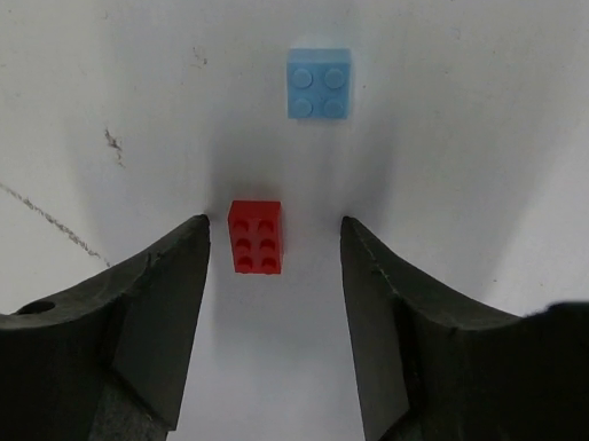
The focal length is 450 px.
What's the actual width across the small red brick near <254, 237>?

Probably around 1.7 cm.

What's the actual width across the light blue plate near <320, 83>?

Probably around 1.6 cm.

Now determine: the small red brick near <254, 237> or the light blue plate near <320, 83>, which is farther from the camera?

The small red brick.

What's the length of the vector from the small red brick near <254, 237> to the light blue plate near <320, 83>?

They're about 5.6 cm apart.

